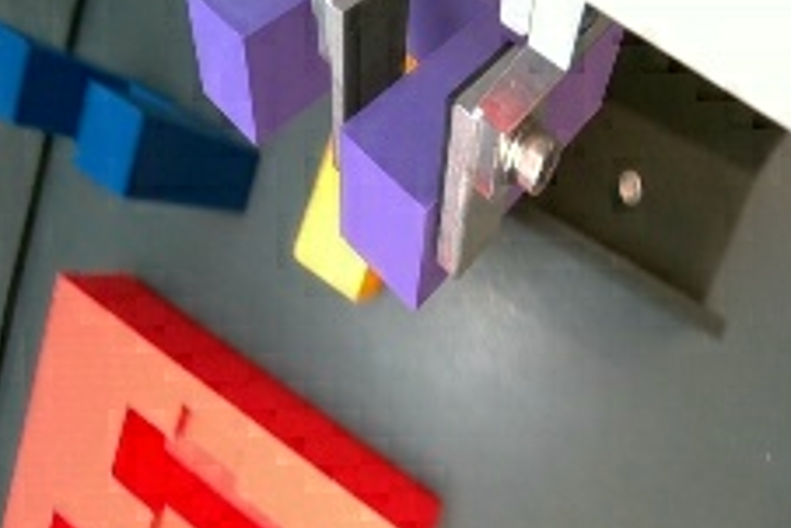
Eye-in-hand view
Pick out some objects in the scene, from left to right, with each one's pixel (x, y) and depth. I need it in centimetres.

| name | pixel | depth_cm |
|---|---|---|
| blue block | [134, 141] | 23.5 |
| yellow block | [320, 246] | 27.8 |

